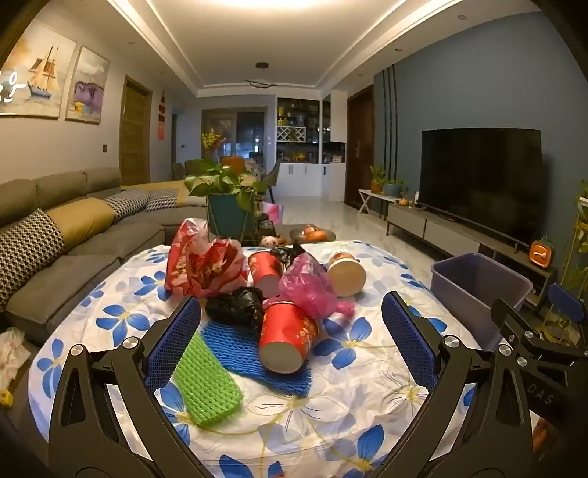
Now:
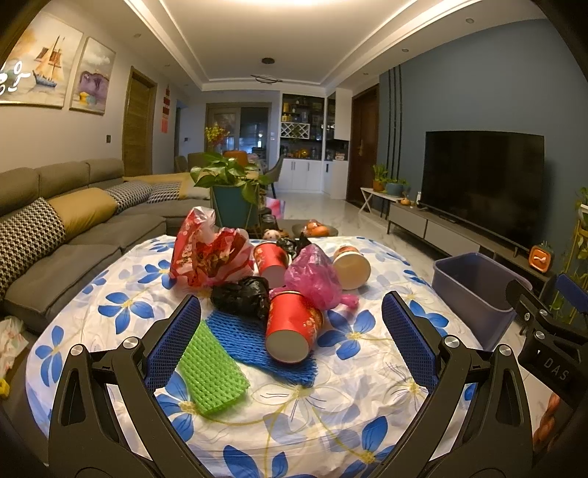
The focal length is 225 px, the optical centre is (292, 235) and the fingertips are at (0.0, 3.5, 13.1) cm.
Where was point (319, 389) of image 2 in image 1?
[314, 399]
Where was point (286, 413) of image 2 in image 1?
[281, 423]
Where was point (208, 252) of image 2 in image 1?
[201, 264]
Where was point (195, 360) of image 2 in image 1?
[190, 372]
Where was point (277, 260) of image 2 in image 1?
[271, 269]
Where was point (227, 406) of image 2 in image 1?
[222, 416]
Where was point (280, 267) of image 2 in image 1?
[274, 276]
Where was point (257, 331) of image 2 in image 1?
[252, 342]
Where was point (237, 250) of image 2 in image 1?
[229, 261]
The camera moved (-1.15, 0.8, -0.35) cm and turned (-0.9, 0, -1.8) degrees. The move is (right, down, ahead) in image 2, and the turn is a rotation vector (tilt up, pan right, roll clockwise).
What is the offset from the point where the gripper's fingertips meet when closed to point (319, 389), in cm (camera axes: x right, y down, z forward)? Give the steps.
Match in image 1: (314, 399)
Lens distortion: too large to triangulate
Depth by eye ≈ 20.7 cm
Right of the camera ≈ 3.0 cm
Down from the camera ≈ 17.2 cm
Offset = (right, down, depth) - fingertips = (3.0, 17.2, 20.7) - (0.0, 3.5, 13.1) = (3.0, 13.7, 7.6) cm
Between the fingers? no
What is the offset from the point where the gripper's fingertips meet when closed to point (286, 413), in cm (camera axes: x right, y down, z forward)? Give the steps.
Match in image 1: (281, 423)
Lens distortion: too large to triangulate
Depth by eye ≈ 17.7 cm
Right of the camera ≈ -0.6 cm
Down from the camera ≈ 18.2 cm
Offset = (right, down, depth) - fingertips = (-0.6, 18.2, 17.7) - (0.0, 3.5, 13.1) = (-0.6, 14.7, 4.6) cm
Between the fingers? no
